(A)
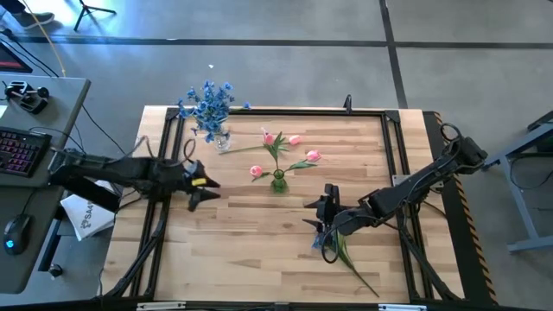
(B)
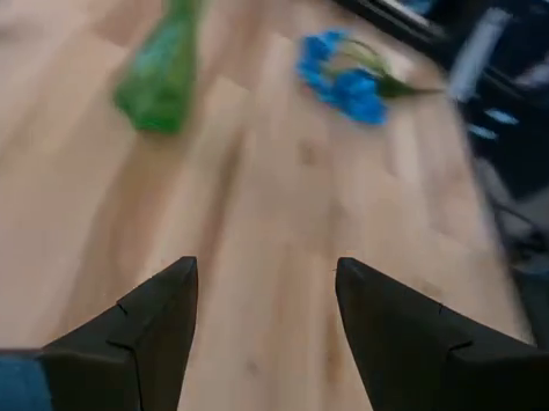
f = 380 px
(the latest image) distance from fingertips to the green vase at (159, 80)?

Approximately 212 mm.

